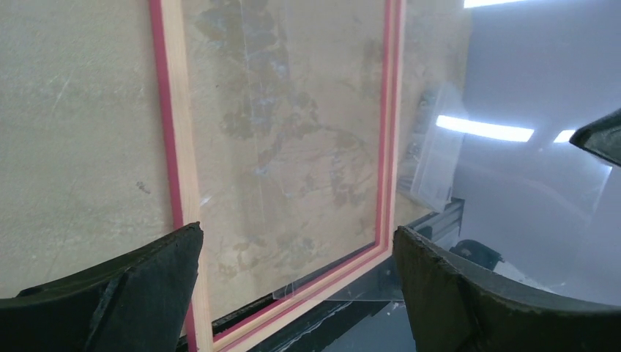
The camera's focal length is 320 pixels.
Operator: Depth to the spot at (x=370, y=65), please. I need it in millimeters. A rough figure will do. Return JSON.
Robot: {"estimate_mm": 421}
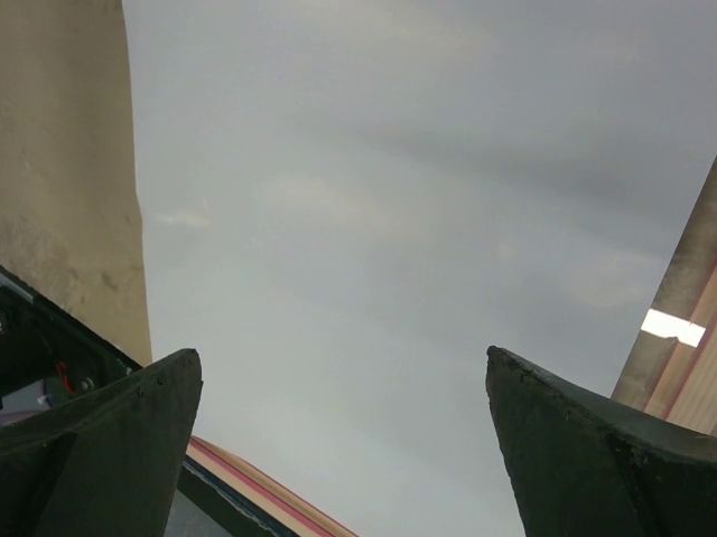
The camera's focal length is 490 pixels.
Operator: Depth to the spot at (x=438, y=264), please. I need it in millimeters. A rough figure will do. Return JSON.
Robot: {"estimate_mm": 242}
